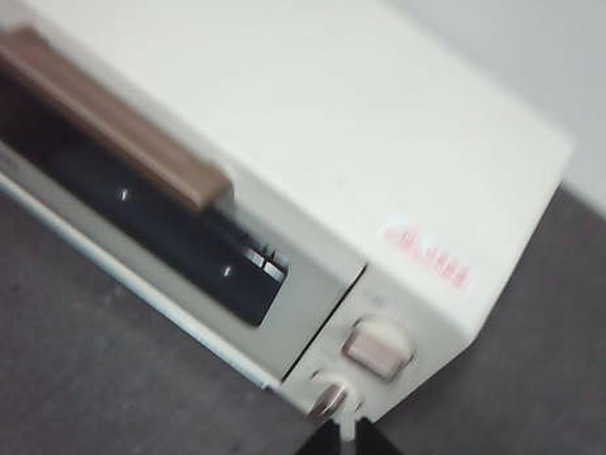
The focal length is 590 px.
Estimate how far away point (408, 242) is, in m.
0.296
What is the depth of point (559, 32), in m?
0.624
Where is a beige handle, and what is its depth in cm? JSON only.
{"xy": [18, 51], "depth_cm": 28.4}
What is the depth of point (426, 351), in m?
0.304
